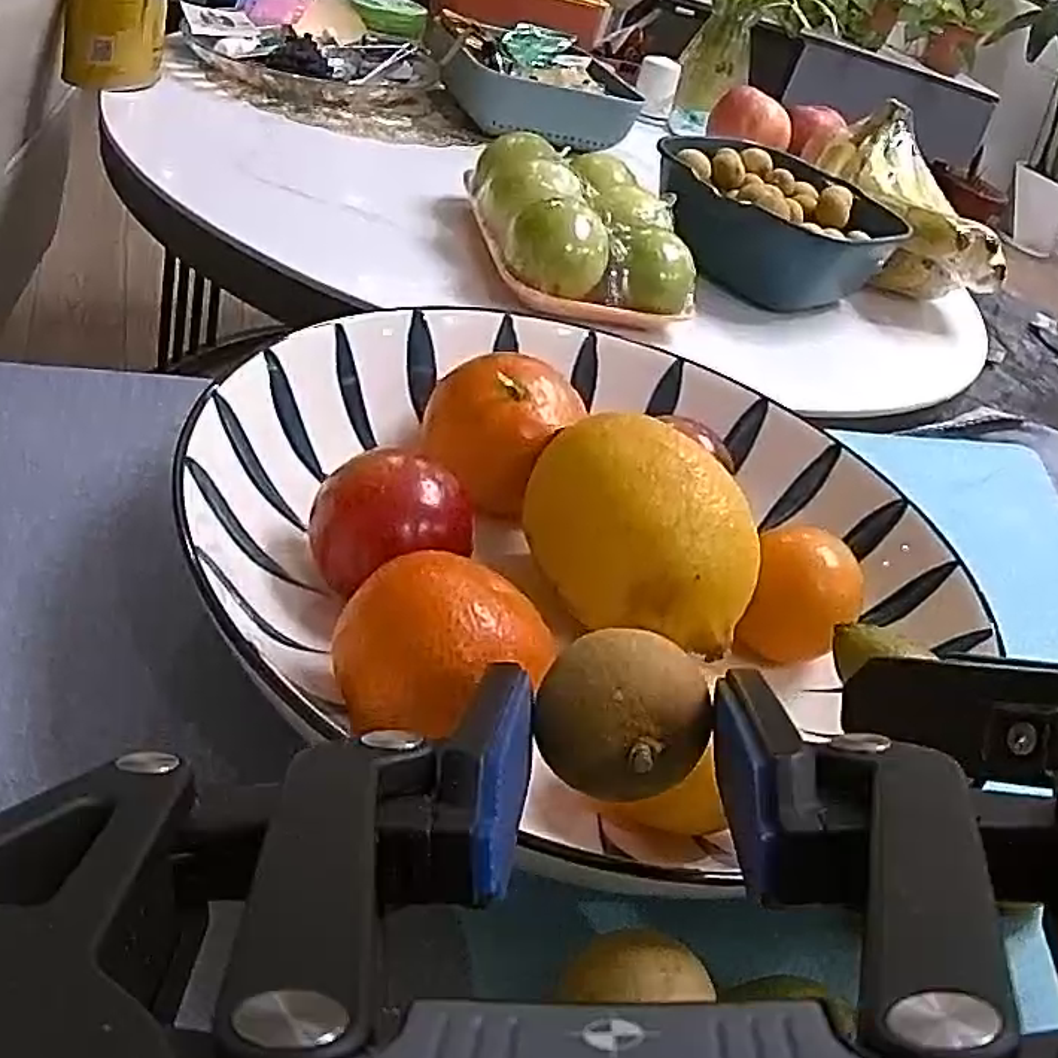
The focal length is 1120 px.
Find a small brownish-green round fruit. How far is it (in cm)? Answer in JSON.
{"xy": [622, 713], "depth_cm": 15.0}
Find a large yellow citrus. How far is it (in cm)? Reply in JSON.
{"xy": [641, 531], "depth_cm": 22.3}
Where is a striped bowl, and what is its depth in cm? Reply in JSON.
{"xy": [254, 462], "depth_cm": 23.2}
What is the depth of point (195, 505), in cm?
19.6
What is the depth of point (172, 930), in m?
0.082
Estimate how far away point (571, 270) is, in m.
0.650
